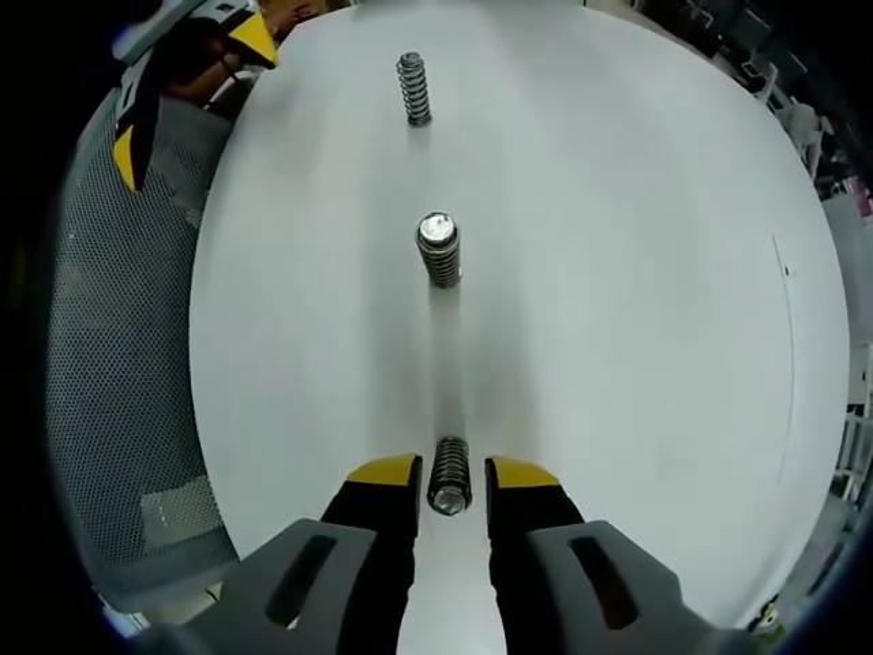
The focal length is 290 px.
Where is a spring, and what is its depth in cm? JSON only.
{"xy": [450, 494], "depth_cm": 9.0}
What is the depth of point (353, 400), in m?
0.146
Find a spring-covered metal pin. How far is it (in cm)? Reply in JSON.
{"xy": [438, 235], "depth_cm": 9.4}
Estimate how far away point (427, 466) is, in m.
0.142
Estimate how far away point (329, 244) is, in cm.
15.4
